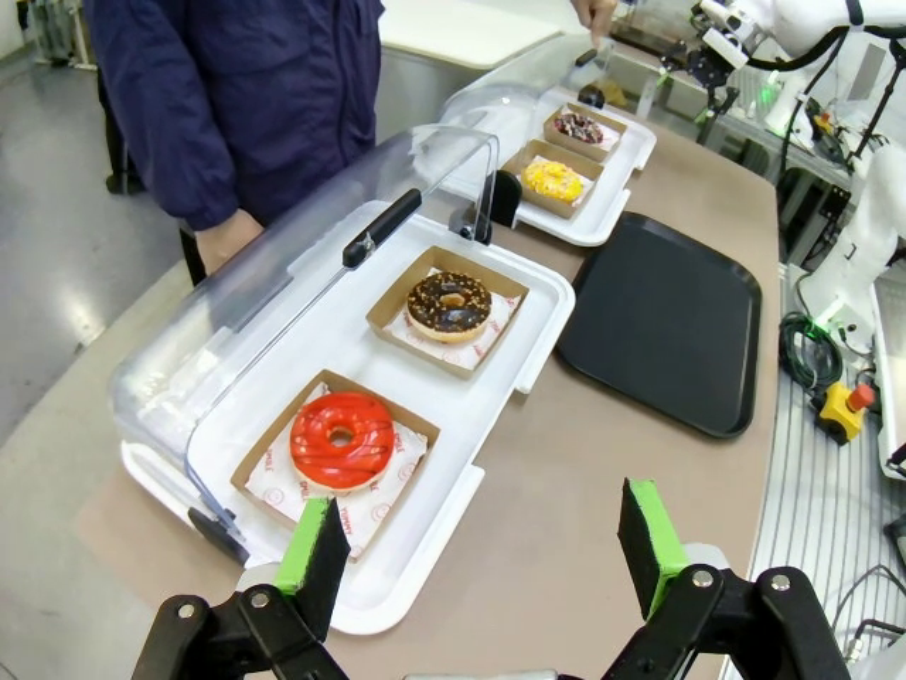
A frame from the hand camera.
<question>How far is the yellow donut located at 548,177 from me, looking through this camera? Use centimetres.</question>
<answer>Approximately 73.3 centimetres</answer>
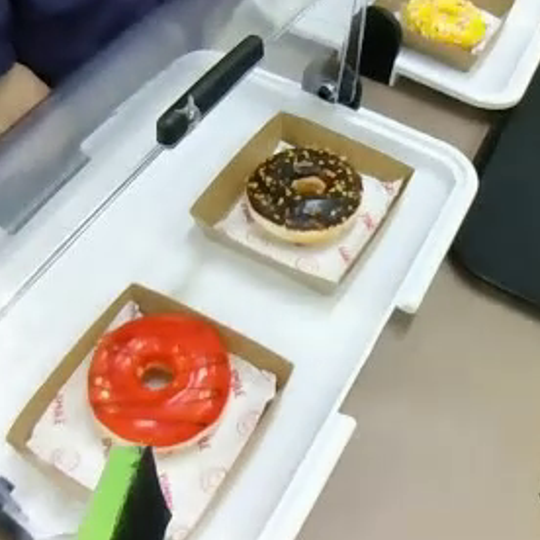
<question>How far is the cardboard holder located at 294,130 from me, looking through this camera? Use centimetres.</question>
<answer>Approximately 61.1 centimetres</answer>
